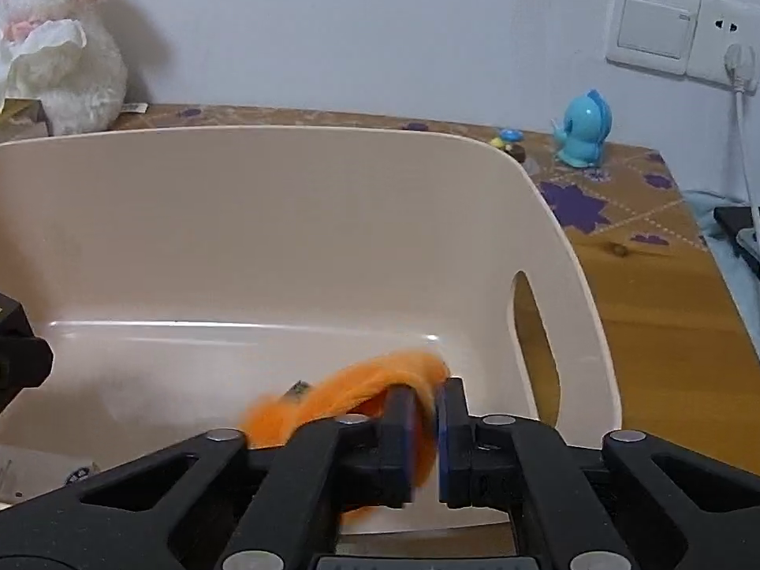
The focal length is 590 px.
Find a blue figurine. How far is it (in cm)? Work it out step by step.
Pixel: (585, 132)
Endpoints: (560, 122), (608, 135)
Apparent size = √((608 - 560)² + (135 - 122)²) = 50 px
Physical size ≈ 4.5 cm
Distance = focal length · physical size / apparent size = 590 · 4.5 / 50 = 53.1 cm
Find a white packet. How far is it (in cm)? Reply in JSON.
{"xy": [33, 471], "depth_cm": 22.2}
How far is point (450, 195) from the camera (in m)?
0.277
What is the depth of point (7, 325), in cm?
16.9
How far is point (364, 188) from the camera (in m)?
0.280
